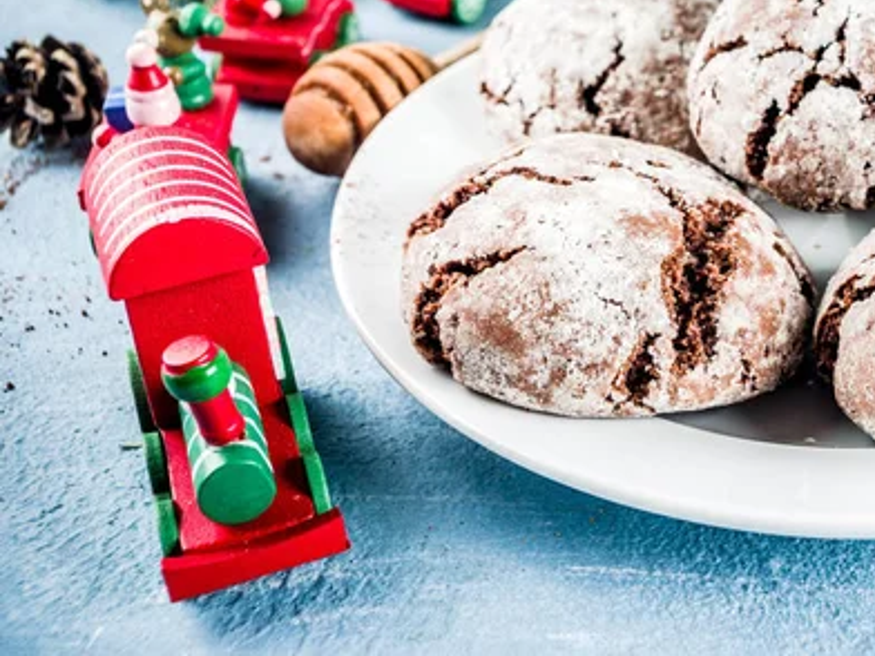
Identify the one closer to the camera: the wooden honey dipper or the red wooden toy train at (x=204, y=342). The red wooden toy train
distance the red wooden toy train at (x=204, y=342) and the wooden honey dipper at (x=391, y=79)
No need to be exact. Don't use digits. One hundred twenty-one millimetres
